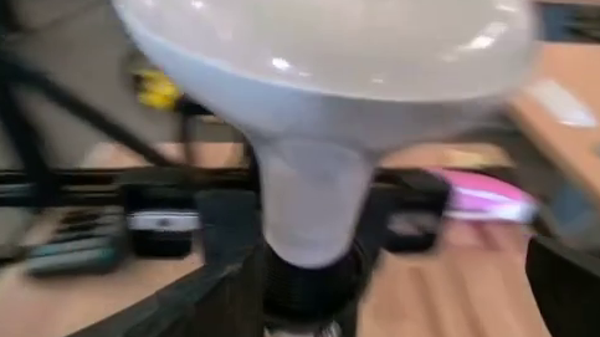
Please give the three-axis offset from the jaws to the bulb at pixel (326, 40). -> 1.9 cm left / 5.5 cm up / 0.6 cm forward.
